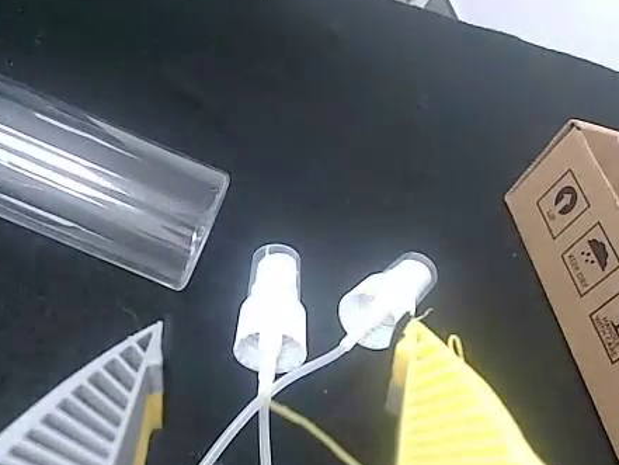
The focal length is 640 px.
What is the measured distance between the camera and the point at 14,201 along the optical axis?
0.665 feet

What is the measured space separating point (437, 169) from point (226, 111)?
4.43 inches

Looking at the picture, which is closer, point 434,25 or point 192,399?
point 192,399

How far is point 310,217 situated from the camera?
0.911 ft

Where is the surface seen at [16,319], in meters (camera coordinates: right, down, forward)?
(-0.092, 0.027, 0.193)

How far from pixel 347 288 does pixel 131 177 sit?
0.327ft

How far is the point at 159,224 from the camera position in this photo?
19.9cm

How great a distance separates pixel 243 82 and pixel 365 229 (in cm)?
10.2

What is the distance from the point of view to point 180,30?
13.07 inches

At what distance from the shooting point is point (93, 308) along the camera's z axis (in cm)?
20.6

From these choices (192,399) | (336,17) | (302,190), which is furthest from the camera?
(336,17)

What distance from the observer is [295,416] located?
211mm

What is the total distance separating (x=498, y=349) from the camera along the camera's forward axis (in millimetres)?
269

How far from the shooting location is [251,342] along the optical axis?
208mm

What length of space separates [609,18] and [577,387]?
0.911m

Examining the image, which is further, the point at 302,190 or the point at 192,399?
the point at 302,190

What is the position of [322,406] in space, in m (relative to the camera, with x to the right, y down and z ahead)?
(0.004, 0.059, 0.217)

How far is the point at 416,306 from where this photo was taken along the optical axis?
25.9 centimetres

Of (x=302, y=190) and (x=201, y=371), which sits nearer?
(x=201, y=371)

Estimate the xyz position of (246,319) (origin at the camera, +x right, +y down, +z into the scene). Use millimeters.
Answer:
(-21, 29, 211)

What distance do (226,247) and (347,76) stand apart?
158 millimetres

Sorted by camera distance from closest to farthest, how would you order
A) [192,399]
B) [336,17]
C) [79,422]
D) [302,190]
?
[79,422] → [192,399] → [302,190] → [336,17]

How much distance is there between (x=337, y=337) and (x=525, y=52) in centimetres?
31.5
